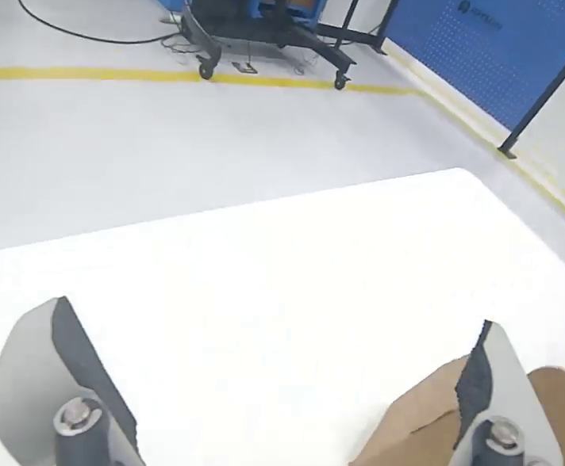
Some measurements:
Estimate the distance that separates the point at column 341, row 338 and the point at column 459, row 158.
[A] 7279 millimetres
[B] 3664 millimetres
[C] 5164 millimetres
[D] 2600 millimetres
[D] 2600 millimetres
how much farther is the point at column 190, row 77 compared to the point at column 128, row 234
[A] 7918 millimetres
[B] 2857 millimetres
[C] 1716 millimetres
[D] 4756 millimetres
[C] 1716 millimetres
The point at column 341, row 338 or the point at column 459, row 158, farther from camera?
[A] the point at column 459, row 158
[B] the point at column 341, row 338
[A] the point at column 459, row 158
